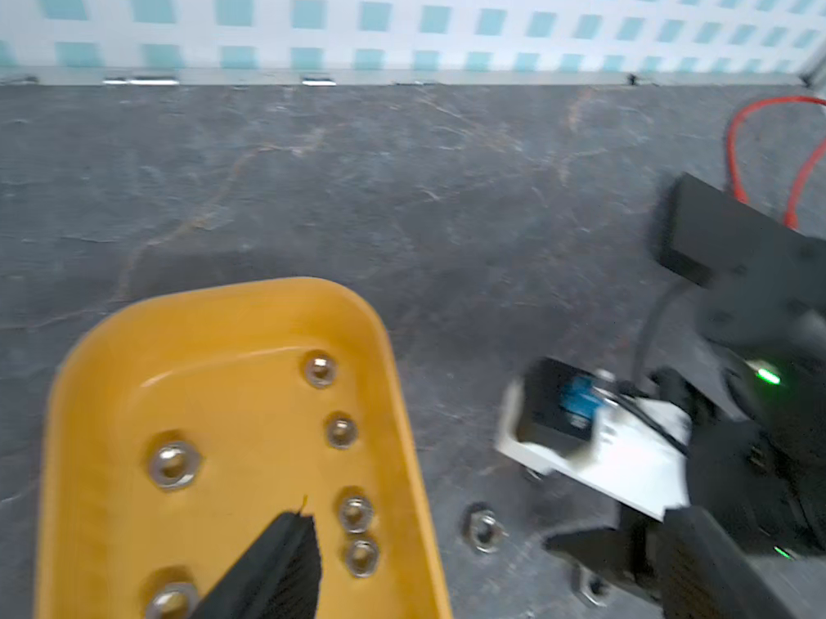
### Moving forward 0.1 m along where it's aimed, does the hand stay short of the shallow yellow-orange plastic tray at pixel [186, 366]? True or false?
true

### For alignment with the shallow yellow-orange plastic tray at pixel [186, 366], is a left correction of the hand required? True or false?
true

